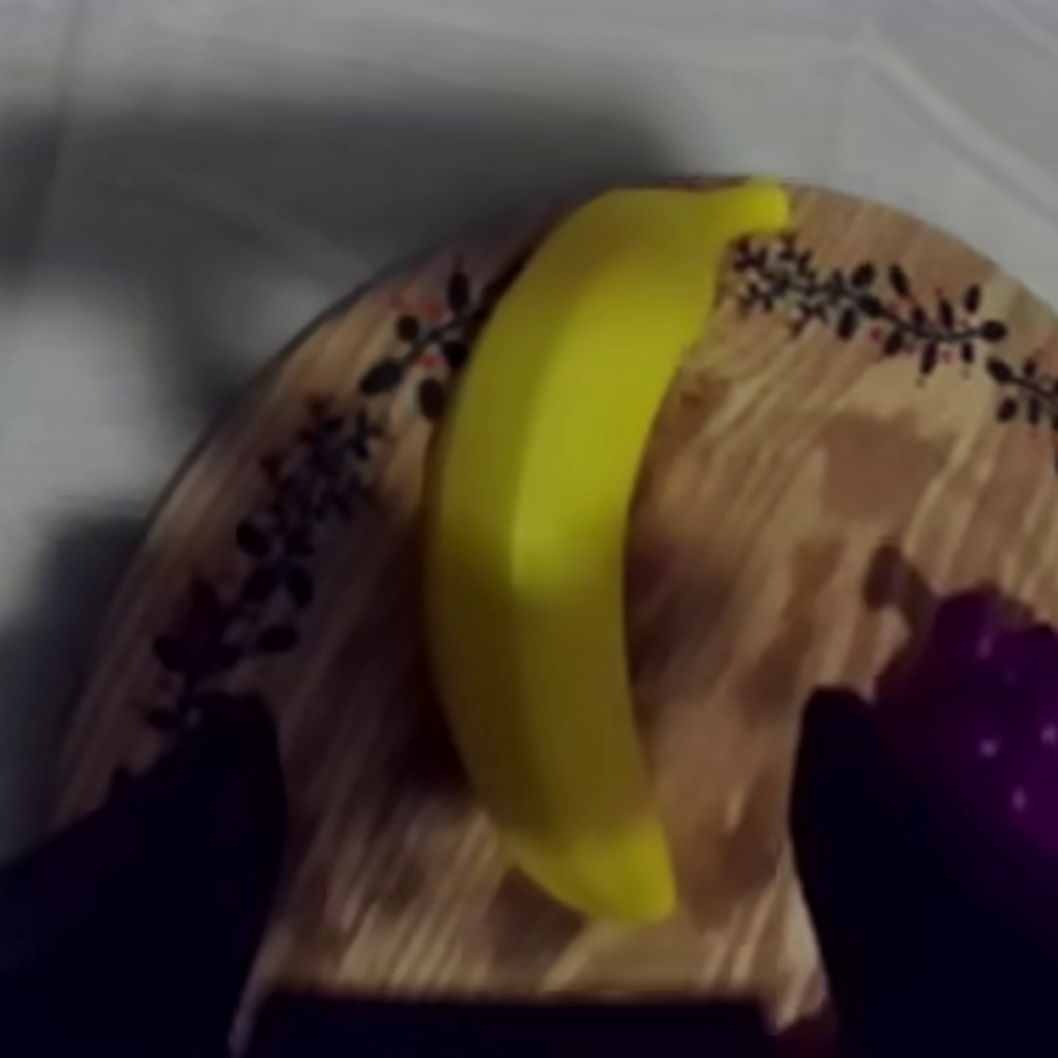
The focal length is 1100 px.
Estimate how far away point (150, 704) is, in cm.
17.7
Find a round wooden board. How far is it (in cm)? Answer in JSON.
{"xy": [896, 460], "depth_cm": 23.9}
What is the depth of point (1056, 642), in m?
0.21
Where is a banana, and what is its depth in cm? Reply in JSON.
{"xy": [600, 313], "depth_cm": 17.6}
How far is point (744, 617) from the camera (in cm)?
22.9
